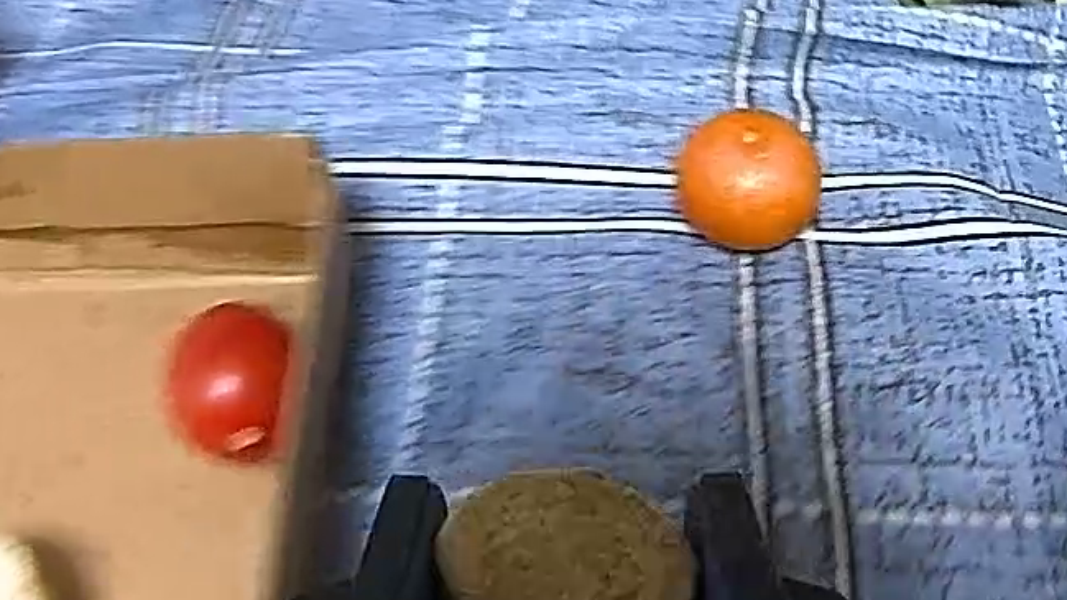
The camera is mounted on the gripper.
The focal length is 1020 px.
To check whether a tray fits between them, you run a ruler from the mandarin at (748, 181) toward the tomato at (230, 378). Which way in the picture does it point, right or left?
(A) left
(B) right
(A) left
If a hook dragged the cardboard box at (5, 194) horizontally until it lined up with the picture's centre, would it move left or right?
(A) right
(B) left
(A) right
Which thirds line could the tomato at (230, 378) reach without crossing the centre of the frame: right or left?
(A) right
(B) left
(B) left
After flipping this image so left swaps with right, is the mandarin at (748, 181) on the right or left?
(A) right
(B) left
(B) left
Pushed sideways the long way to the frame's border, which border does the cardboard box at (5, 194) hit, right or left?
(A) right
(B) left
(A) right
